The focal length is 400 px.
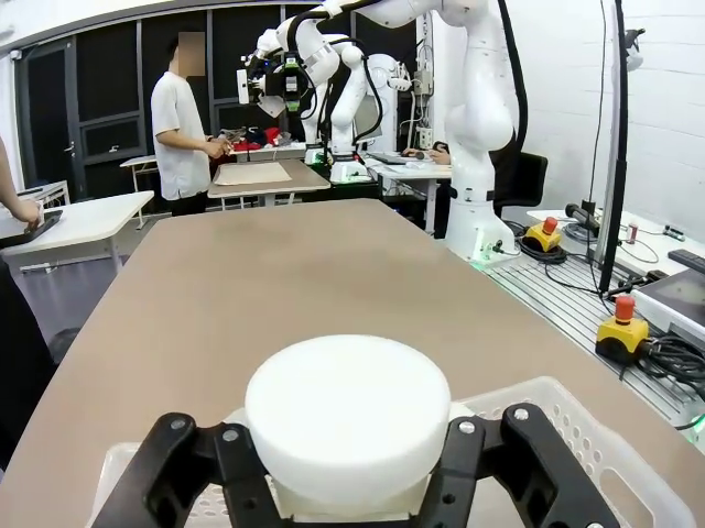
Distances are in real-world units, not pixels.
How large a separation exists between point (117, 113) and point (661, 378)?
4858 mm

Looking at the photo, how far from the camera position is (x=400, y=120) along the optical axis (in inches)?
195.82

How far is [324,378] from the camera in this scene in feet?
0.351

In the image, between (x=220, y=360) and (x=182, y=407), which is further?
(x=220, y=360)

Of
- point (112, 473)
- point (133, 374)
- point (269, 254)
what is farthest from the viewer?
point (269, 254)

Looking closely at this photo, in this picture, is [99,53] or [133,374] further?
[99,53]

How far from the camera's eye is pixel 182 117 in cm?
194.8

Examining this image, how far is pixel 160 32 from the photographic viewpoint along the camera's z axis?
348.5 cm

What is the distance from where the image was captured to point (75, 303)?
236.0 cm

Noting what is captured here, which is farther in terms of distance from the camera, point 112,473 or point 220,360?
point 220,360

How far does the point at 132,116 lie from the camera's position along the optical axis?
376.4 centimetres

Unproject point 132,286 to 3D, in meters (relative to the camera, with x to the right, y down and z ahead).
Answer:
(-0.345, 0.023, 0.573)

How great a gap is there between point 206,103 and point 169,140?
8.070 feet

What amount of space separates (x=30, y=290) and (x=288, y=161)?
237.1 centimetres

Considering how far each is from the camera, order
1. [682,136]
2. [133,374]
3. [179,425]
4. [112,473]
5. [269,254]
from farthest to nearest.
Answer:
[682,136] → [269,254] → [133,374] → [112,473] → [179,425]

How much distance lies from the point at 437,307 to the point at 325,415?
0.424 m

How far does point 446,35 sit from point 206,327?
4847mm

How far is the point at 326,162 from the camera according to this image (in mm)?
2528

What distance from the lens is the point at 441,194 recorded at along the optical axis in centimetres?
243.7

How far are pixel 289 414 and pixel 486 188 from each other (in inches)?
36.91

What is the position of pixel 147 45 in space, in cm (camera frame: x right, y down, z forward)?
(-222.0, -248.5, 349.4)

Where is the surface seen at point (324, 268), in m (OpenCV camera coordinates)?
(-0.039, -0.005, 0.624)

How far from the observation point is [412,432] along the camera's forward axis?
0.284ft
